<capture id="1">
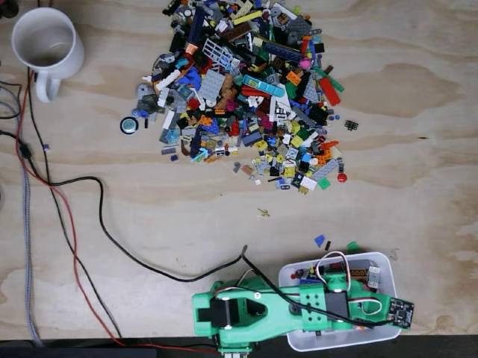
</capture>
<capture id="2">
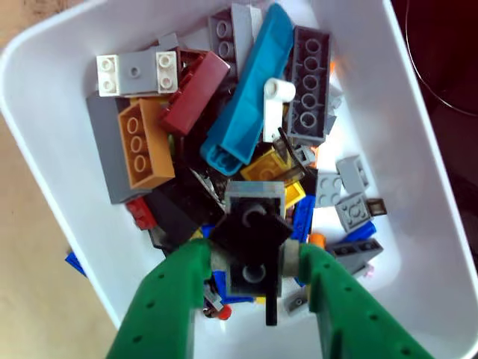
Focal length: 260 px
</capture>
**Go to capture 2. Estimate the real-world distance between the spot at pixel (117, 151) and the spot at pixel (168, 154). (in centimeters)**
My estimate is 2.5 centimeters.

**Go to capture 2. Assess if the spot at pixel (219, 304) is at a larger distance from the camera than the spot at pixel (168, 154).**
yep

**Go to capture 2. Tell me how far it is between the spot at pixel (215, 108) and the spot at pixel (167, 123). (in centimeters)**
Looks like 2.4 centimeters.

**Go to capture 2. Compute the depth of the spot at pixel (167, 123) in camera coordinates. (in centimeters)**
Approximately 9.8 centimeters.

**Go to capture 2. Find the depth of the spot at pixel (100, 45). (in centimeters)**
Roughly 10.4 centimeters.

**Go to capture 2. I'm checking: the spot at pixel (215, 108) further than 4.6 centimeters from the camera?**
yep

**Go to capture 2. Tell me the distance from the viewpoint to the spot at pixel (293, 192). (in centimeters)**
Roughly 12.2 centimeters.

